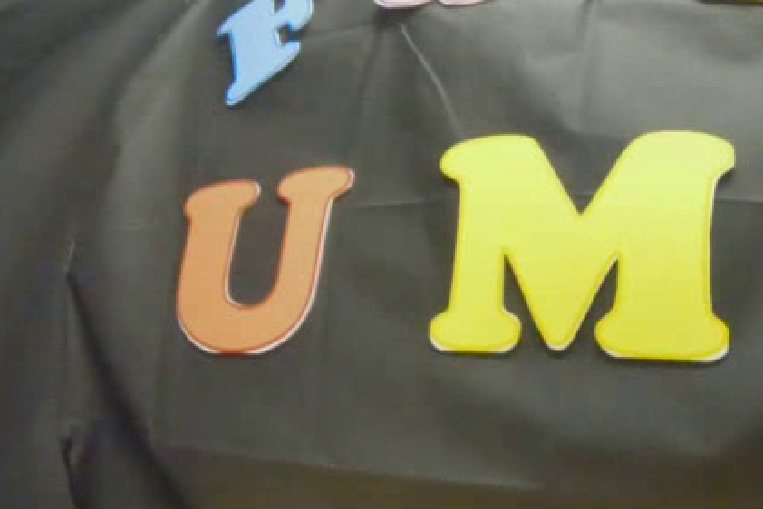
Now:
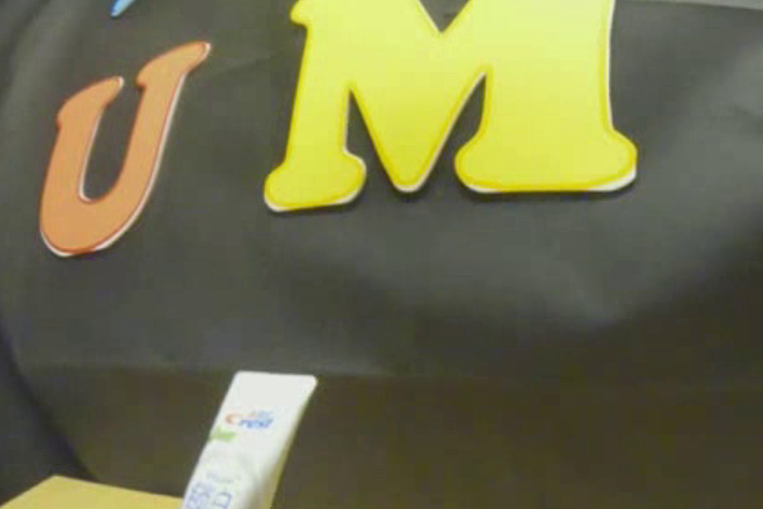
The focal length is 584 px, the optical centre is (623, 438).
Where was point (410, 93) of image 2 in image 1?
[557, 266]
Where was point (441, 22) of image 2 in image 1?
[578, 203]
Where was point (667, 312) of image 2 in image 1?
[745, 448]
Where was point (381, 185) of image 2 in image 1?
[534, 342]
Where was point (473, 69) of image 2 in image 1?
[608, 253]
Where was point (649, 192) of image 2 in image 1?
[736, 362]
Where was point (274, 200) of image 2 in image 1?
[439, 340]
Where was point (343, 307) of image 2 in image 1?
[500, 433]
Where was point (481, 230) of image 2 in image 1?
[613, 385]
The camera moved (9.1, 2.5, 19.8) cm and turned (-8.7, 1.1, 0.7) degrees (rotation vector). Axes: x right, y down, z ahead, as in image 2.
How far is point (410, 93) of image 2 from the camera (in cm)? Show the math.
In image 1: (557, 266)
Lens distortion: too large to triangulate
Depth ≈ 39.9 cm
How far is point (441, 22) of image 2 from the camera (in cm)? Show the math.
In image 1: (578, 203)
Lens distortion: too large to triangulate
Depth ≈ 37.3 cm
